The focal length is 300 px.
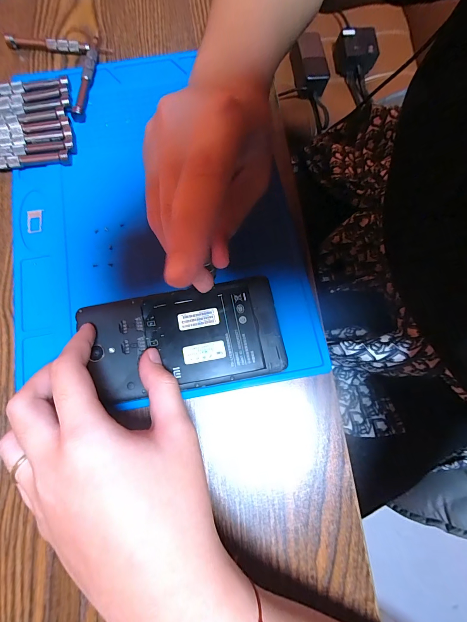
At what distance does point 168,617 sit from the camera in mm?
125

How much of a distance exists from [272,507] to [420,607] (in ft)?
3.479

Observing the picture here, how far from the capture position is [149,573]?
5.08 inches

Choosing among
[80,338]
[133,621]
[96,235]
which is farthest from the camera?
[96,235]

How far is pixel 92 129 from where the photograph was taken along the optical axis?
0.253m

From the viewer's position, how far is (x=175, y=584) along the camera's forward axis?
5.08 inches

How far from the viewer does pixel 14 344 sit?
0.208 meters

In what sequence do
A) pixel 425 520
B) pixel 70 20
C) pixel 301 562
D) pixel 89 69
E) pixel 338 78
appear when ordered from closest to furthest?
1. pixel 301 562
2. pixel 89 69
3. pixel 70 20
4. pixel 425 520
5. pixel 338 78

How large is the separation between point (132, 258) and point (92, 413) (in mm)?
128

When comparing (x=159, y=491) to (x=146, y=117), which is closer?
(x=159, y=491)

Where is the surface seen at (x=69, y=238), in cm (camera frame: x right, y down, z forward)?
(-13.7, -6.2, 22.8)

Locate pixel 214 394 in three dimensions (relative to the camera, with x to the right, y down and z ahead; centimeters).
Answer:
(-1.6, 5.9, 21.6)

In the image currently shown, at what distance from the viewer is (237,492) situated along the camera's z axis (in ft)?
0.681

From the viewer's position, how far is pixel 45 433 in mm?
150

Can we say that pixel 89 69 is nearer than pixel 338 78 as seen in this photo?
Yes

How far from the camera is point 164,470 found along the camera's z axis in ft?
0.487

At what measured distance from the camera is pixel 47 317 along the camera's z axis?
8.40 inches

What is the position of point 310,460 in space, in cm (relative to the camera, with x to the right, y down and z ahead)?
(5.1, 10.2, 21.7)

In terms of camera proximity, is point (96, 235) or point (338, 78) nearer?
point (96, 235)

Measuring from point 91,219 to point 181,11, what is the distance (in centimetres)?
25.4

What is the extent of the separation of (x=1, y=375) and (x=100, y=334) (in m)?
0.082

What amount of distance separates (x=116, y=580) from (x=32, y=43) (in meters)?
0.431

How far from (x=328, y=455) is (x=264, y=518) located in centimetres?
6.0
